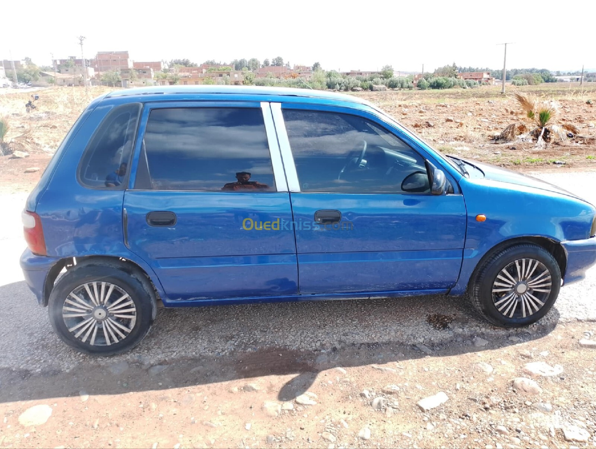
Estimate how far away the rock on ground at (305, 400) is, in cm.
311.1
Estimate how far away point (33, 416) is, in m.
2.996
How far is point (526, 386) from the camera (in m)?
3.232
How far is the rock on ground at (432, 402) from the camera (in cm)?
309.4
